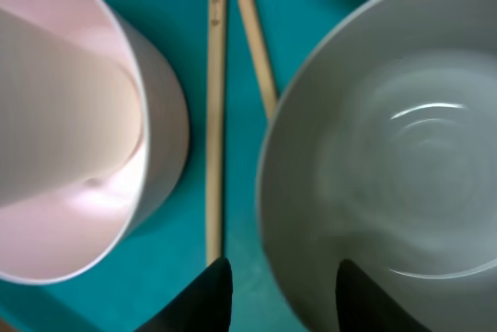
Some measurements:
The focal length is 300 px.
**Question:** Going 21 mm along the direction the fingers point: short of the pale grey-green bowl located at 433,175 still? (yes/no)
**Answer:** Yes.

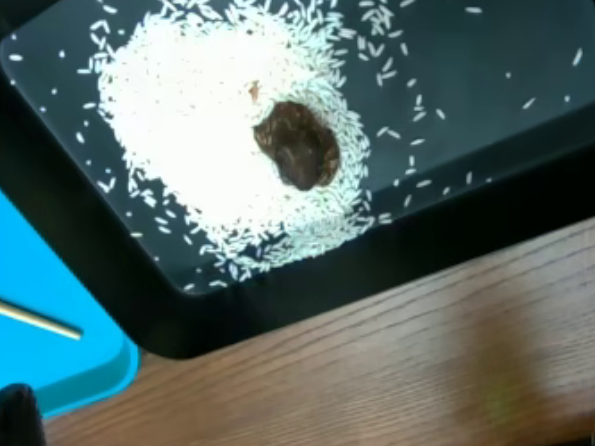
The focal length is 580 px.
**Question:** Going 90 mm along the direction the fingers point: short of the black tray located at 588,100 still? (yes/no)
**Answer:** Yes.

